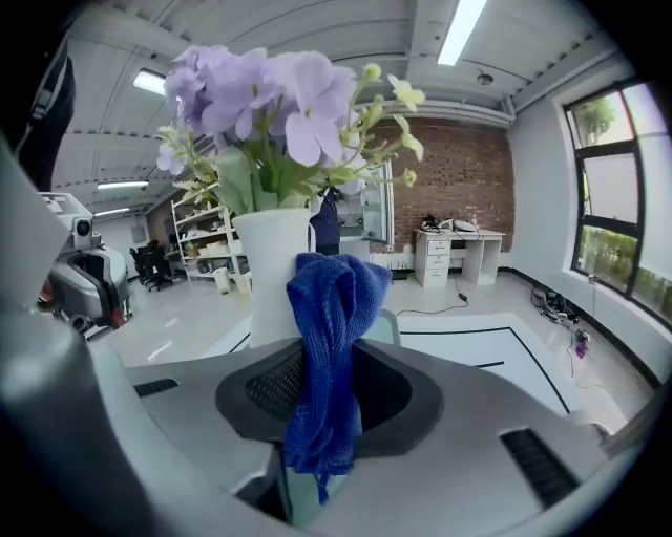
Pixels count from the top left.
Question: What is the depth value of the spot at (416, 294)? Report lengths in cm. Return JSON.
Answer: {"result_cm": 186.7}

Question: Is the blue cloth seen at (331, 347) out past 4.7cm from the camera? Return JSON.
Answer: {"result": true}

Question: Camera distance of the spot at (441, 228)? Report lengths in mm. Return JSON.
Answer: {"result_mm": 1792}

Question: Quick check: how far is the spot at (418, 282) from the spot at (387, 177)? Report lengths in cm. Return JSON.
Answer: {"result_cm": 153.5}

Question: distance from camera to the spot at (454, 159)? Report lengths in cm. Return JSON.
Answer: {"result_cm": 184.9}

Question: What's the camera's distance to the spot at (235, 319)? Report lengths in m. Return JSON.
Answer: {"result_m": 1.717}

